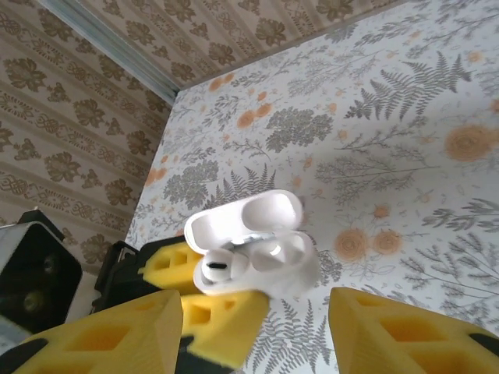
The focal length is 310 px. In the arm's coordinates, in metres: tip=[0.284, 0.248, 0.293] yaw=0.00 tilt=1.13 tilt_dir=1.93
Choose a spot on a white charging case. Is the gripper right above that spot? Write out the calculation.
White charging case: at (277, 266)
Where the gripper would land: (429, 351)
Error right in the picture ≈ -0.013 m
Error up in the picture ≈ 0.024 m
Picture right, in the arm's axes = (cos(yaw), sin(yaw)) = (cos(0.00), sin(0.00)) = (1.000, 0.000)
Picture up, in the arm's axes = (-sin(yaw), cos(yaw)) = (0.000, 1.000)
Move = error right × picture right + error up × picture up = -0.013 × (1.000, 0.000) + 0.024 × (0.000, 1.000) = (-0.013, 0.024) m
Goal = tip + move = (0.284, 0.248) + (-0.013, 0.024) = (0.271, 0.272) m
Length of the move = √((-0.013)² + 0.024²) = 0.027 m
Lined up (within 0.02 m)? 0.027 ≥ 0.02, so no
